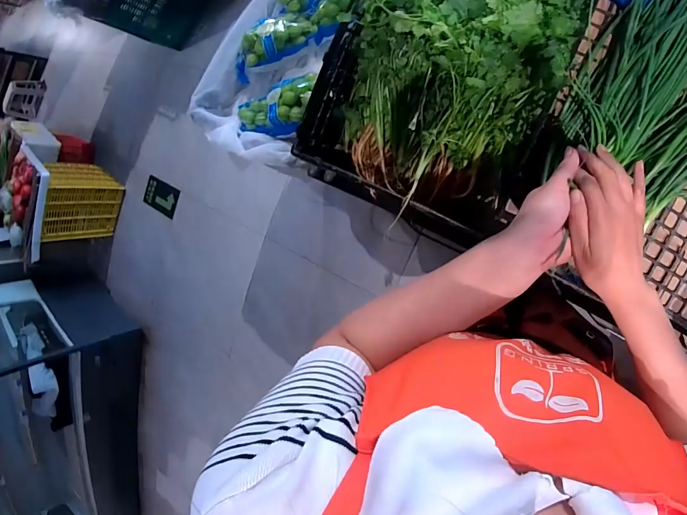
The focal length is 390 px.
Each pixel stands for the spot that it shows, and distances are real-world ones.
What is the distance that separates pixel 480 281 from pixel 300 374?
6.59 inches

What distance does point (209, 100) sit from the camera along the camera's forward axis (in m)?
0.891

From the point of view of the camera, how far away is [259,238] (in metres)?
1.686

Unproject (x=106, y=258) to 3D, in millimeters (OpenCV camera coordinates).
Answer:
(-1497, -40, 2097)

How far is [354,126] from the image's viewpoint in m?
0.517

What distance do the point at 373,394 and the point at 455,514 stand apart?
4.18 inches

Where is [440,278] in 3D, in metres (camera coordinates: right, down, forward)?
(0.083, 0.018, 0.328)

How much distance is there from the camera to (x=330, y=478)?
18.5 centimetres

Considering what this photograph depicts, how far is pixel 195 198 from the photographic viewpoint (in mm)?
1839

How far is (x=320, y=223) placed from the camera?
1545 millimetres

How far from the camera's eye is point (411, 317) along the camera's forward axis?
0.336 meters

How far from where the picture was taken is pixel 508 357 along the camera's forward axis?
0.266 metres

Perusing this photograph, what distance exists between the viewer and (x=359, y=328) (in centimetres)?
36.2

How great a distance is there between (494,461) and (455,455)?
0.83 inches

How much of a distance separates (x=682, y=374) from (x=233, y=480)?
1.277ft

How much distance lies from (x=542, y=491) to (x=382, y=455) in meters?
0.083

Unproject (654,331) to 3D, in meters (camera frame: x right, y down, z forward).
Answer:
(0.283, 0.063, 0.267)
